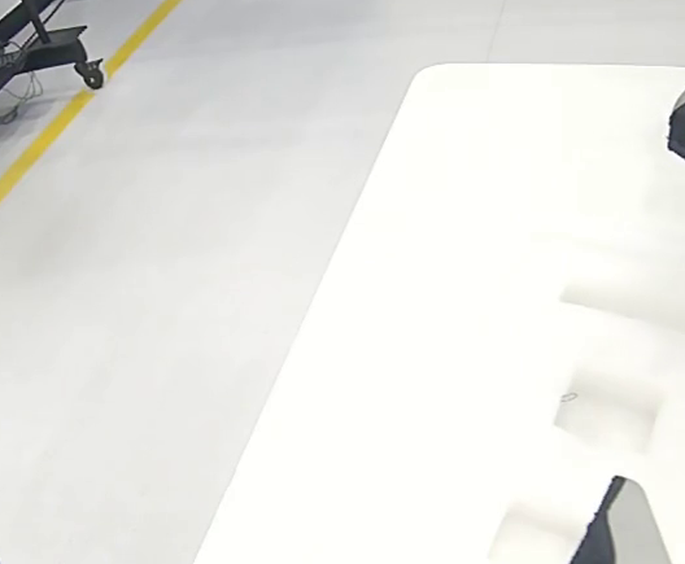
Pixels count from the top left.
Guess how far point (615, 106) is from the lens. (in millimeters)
628 mm
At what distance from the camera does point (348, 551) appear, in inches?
11.8 in
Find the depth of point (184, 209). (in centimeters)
177.4 cm
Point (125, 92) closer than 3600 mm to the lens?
yep
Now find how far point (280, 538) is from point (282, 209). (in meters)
1.408 m
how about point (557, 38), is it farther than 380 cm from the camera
nope
